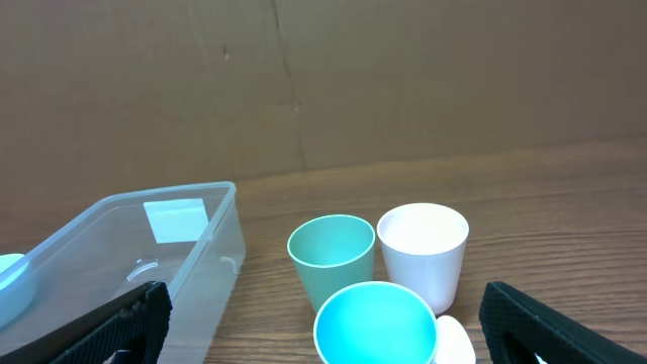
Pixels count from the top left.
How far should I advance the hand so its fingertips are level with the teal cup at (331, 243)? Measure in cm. 20.4
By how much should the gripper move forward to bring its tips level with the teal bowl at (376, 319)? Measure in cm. 10.5
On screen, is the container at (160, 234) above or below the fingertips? above
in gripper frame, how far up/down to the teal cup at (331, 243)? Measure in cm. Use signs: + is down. 12.4
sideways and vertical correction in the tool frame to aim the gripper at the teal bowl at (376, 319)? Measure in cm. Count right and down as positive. 4.1, 12.1
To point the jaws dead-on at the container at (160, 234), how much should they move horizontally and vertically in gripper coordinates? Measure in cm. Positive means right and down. -21.3, 17.1
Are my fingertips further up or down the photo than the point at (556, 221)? down
